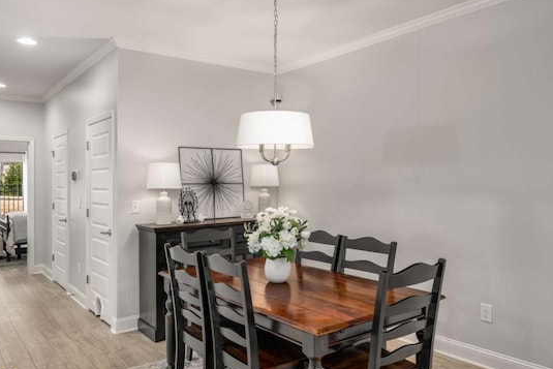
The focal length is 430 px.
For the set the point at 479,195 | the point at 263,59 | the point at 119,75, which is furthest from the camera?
the point at 263,59

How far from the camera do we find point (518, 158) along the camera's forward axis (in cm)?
294

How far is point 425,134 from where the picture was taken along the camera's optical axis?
3.51 metres

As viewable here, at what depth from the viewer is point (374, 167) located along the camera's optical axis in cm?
394

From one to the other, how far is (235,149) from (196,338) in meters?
2.65

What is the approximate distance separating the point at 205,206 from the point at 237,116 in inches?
41.9

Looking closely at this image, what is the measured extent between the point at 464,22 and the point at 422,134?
904mm

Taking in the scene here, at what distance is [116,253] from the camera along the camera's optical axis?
397 centimetres

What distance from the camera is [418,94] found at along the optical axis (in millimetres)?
3562

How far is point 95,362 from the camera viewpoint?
10.9ft

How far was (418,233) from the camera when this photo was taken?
3571mm

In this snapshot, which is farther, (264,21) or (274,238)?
(264,21)

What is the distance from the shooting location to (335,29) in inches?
146

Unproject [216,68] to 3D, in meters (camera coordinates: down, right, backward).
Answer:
(-1.23, -0.64, -4.60)

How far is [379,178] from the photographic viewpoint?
12.8 ft

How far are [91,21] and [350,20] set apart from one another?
2.10 meters

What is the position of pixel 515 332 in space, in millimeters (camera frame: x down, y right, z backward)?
(1006, 1628, -2963)

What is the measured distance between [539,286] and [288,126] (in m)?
1.97

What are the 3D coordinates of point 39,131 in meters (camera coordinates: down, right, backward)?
(-0.82, -3.65, -6.72)

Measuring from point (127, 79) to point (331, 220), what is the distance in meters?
2.38

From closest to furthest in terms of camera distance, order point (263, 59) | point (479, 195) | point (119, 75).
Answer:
point (479, 195) → point (119, 75) → point (263, 59)

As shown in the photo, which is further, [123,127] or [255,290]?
[123,127]

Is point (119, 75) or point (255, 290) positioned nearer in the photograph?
point (255, 290)
